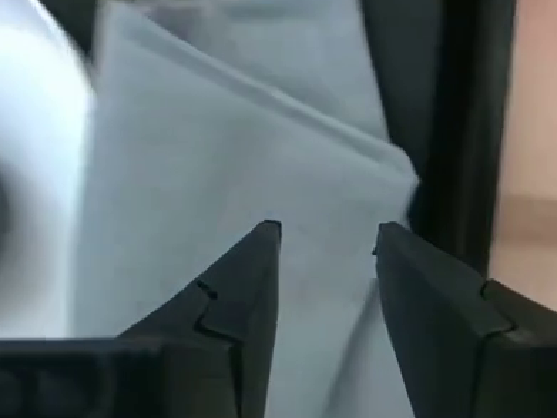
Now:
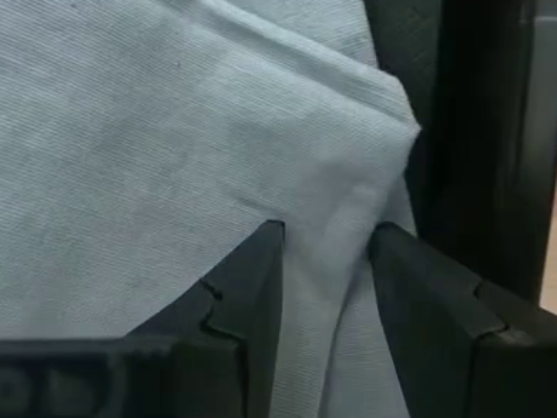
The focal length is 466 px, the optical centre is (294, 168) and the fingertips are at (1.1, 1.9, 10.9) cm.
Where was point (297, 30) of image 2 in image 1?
[337, 117]
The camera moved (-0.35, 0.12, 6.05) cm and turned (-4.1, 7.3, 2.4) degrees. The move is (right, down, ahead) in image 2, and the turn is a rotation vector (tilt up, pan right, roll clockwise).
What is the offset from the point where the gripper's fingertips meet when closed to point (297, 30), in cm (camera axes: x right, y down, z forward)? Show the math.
Same point in image 1: (337, 117)
Lens distortion: small
Without the rotation = (337, 117) rotated by (4.1, -7.3, -2.4) degrees = (275, 83)
Shift in y = 83 - 30 = 53 px
Pixels from centre = 83 - 168 = -85 px
Depth = (focal length × move down - pixels from centre × move ahead) / shift = (466 × 0.12 - (-85) × 6.05) / 53 = (55.92 - (-514.25)) / 53 = 570.17 / 53 = 10.8 cm
Right of the camera = (x - centre x) × depth / focal length = (297 - 294) × 10.8 / 466 = 0.1 cm
Down from the camera = (y - centre y) × depth / focal length = (30 - 168) × 10.8 / 466 = -3.2 cm
From the fingertips = (right, down, depth) - fingertips = (0.1, -3.2, 10.8) - (1.1, 1.9, 10.9) = (-1.0, -5.1, -0.1) cm
Between the fingers? no
